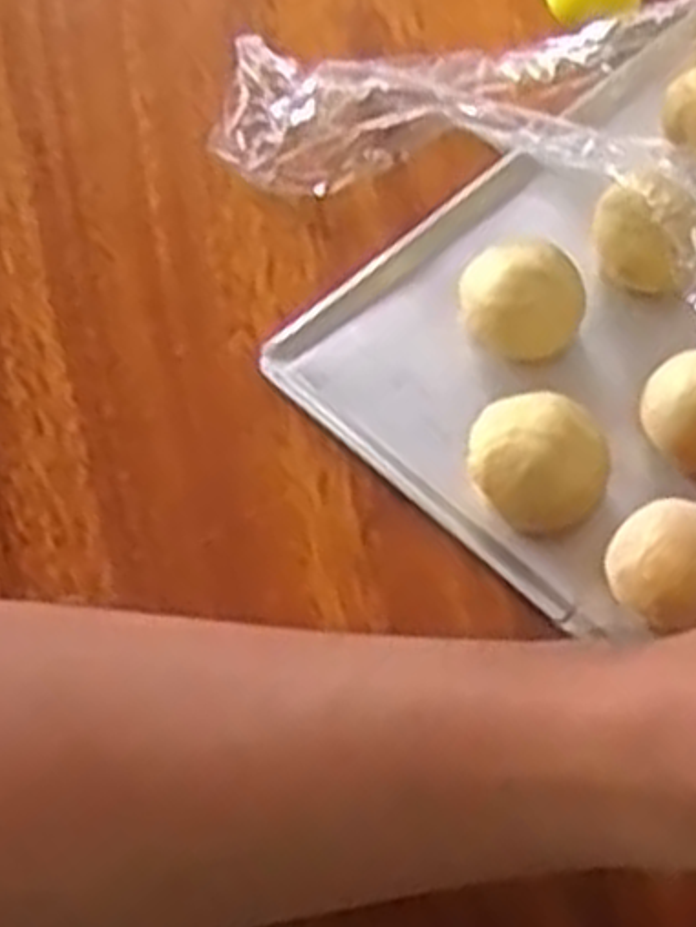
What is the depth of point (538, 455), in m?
0.370
